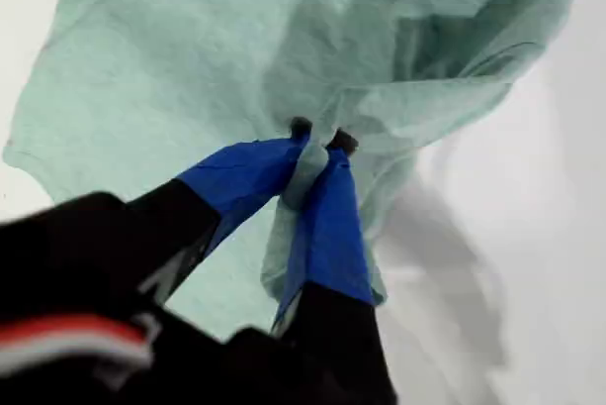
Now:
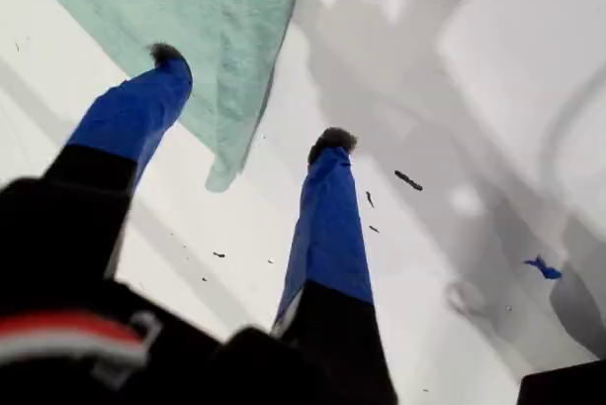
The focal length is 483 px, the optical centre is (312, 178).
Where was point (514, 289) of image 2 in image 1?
out of view
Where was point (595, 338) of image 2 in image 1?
out of view
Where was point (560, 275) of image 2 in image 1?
out of view
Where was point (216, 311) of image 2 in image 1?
out of view
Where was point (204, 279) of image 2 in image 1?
out of view
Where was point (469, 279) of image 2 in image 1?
out of view
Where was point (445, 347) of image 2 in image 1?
out of view
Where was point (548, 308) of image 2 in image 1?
out of view
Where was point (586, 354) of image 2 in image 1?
out of view
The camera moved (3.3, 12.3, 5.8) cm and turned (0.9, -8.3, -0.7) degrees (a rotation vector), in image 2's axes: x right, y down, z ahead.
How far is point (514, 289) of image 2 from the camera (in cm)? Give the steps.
Match in image 1: out of view, so can't triangulate
Estimated depth ≈ 19.6 cm
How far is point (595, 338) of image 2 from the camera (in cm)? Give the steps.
Match in image 1: out of view, so can't triangulate
Estimated depth ≈ 18.7 cm
